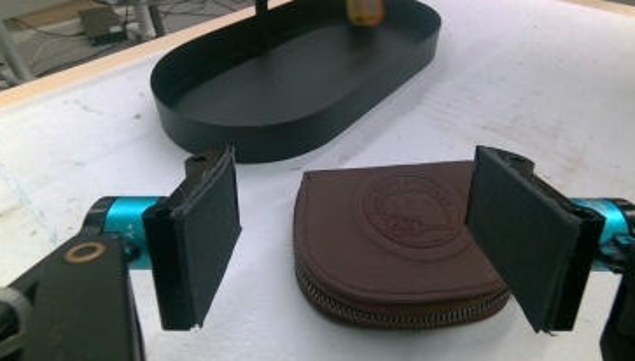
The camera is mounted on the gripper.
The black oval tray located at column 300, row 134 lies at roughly 24 centimeters from the camera.
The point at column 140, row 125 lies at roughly 28 centimeters from the camera.
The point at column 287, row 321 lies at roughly 17 centimeters from the camera.
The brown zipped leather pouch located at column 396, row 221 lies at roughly 18 centimeters from the camera.
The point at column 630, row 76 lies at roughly 34 centimeters from the camera.
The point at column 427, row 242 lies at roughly 17 centimeters from the camera.
